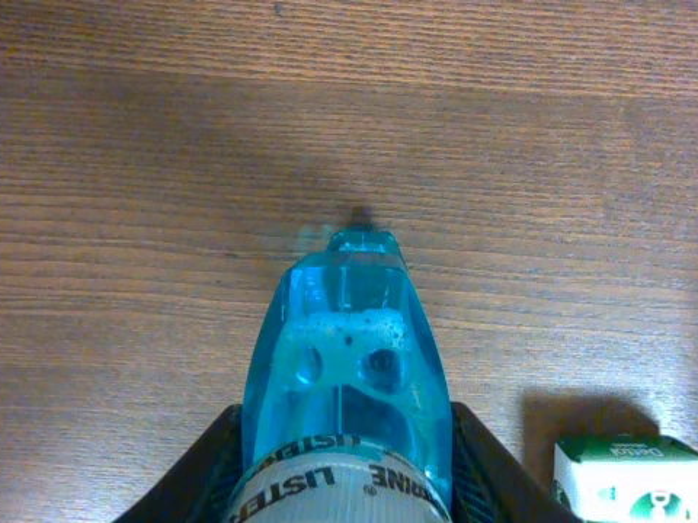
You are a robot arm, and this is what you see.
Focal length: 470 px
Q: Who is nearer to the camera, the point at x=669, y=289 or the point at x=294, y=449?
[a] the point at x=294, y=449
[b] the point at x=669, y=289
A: a
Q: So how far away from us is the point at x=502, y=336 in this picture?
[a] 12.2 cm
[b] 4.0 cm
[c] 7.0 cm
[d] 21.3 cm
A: d
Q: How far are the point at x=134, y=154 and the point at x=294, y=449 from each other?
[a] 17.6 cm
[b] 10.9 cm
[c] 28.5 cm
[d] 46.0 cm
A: a
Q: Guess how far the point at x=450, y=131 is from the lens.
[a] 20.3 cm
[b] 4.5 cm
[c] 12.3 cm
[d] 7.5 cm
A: a
